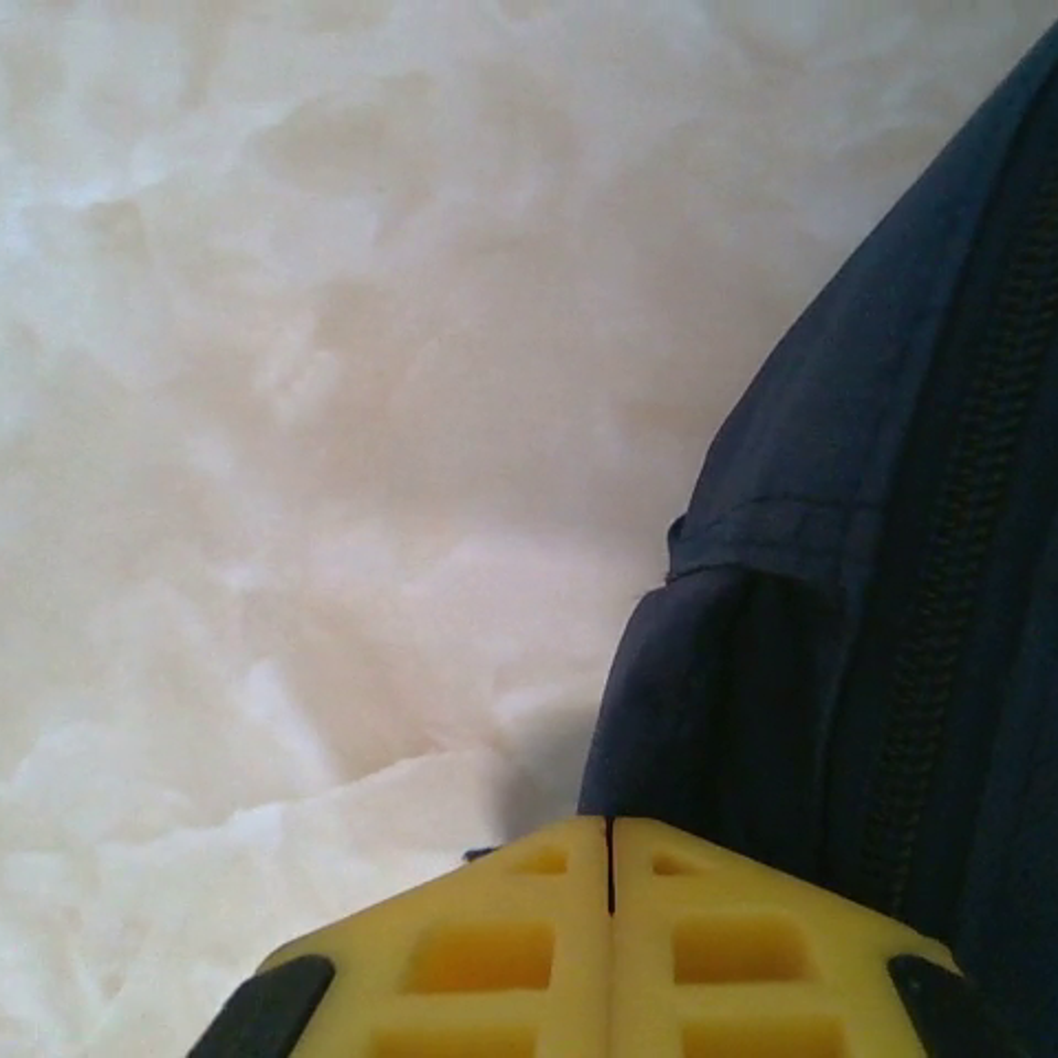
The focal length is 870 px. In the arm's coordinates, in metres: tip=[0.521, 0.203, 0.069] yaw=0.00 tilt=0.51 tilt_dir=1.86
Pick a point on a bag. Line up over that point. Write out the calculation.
Bag: at (997, 508)
Where the gripper would land: (651, 758)
Gap right in the image: about 0.038 m
Gap up in the image: about 0.038 m
Image right, in the arm's axes = (cos(yaw), sin(yaw)) = (cos(0.00), sin(0.00)) = (1.000, 0.000)
Image up, in the arm's axes = (-sin(yaw), cos(yaw)) = (0.000, 1.000)
Move = gap right * image right + gap up * image up = 0.038 * (1.000, 0.000) + 0.038 * (0.000, 1.000) = (0.038, 0.038) m
Goal = tip + move = (0.521, 0.203) + (0.038, 0.038) = (0.559, 0.241) m
Length of the move = sqrt(0.038^2 + 0.038^2) = 0.054 m
Lined up before moving (within 0.02 m)? 0.054 >= 0.02, so no
